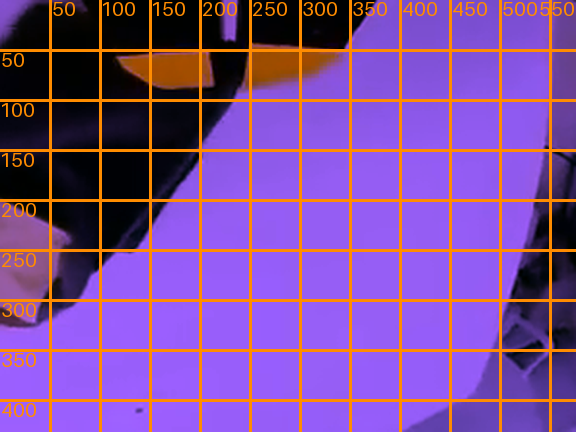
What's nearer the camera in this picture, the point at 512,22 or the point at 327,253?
point at 512,22

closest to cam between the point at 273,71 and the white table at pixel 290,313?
point at 273,71

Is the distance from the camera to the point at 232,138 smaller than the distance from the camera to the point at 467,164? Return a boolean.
True

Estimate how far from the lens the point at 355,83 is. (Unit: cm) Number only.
23.6

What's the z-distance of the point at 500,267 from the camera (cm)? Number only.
45.2

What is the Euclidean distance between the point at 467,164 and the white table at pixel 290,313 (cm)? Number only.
20.2

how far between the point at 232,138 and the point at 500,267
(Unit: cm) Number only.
37.7

